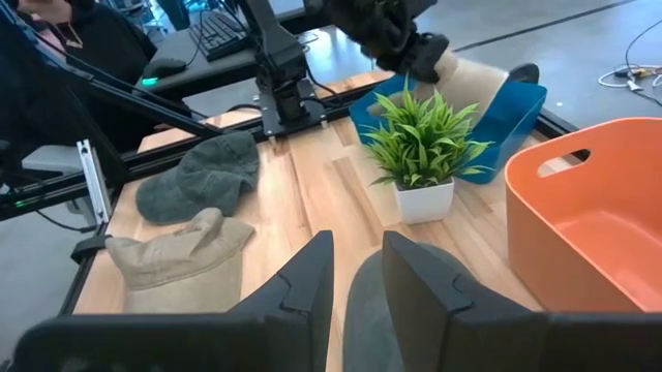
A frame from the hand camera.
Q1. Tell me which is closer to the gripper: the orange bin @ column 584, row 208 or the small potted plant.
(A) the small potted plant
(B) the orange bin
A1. A

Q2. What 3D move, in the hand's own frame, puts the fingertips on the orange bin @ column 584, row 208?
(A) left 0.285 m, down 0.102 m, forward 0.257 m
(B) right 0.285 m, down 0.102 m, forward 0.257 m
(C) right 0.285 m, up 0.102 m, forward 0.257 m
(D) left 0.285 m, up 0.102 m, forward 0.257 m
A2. B

